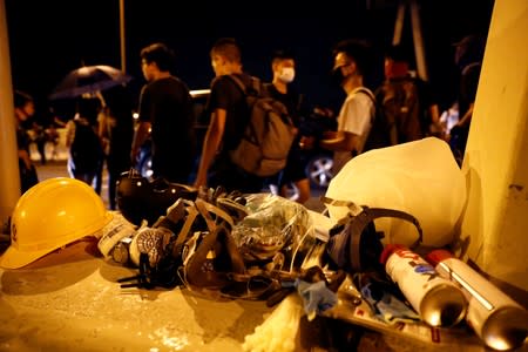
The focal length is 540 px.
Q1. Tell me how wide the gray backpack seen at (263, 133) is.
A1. 0.30 m

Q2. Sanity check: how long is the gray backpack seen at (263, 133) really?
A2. 0.55 m

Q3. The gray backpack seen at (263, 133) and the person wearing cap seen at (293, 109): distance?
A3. 0.46 m

